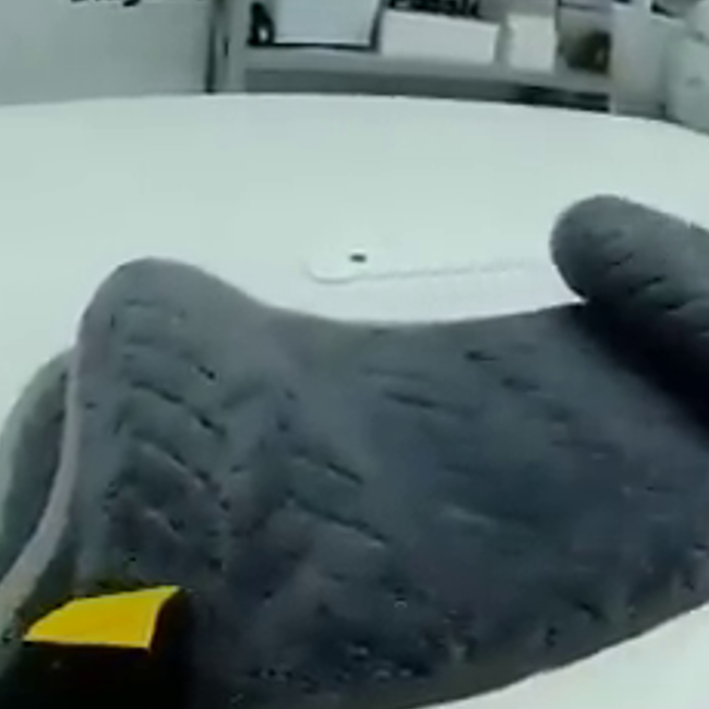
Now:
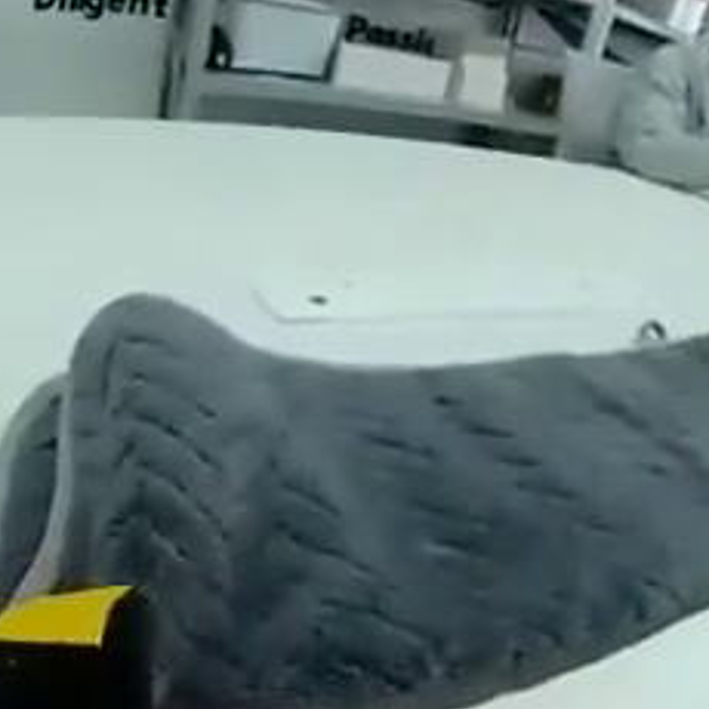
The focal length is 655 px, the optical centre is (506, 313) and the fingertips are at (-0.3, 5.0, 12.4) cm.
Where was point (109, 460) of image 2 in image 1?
[105, 431]
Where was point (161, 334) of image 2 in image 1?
[163, 296]
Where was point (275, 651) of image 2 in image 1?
[277, 634]
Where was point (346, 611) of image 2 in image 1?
[357, 587]
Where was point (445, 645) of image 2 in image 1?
[466, 622]
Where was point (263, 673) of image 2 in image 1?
[264, 658]
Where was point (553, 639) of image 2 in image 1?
[590, 613]
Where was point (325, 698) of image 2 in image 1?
[330, 683]
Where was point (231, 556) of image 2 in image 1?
[231, 528]
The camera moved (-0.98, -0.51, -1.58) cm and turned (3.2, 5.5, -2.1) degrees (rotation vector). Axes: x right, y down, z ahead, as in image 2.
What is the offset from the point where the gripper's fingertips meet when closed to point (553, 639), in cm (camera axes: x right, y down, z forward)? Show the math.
Same point in image 1: (590, 613)
Lens distortion: significant, but it mostly cancels in the depth
With the camera's turn undone = (590, 613) rotated by (-3.2, -5.5, 2.1) degrees = (516, 658)
Disparity in x = 516 − 553 = -37 px
Pixels from centre = 516 − 506 = 10 px
Depth = (focal length × move right − pixels from centre × move ahead) ÷ disparity = (655 × (-0.98) − 10 × (-1.58)) ÷ (-37) = (-641.9 − (-15.8)) ÷ (-37) = -626.1 ÷ (-37) = 16.9 cm
Right of the camera ≈ 1.3 cm
Down from the camera ≈ 9.3 cm
Offset = (right, down, depth) − fingertips = (1.3, 9.3, 16.9) − (-0.3, 5.0, 12.4) = (1.6, 4.3, 4.5) cm
Is that point where the fingertips would close? no
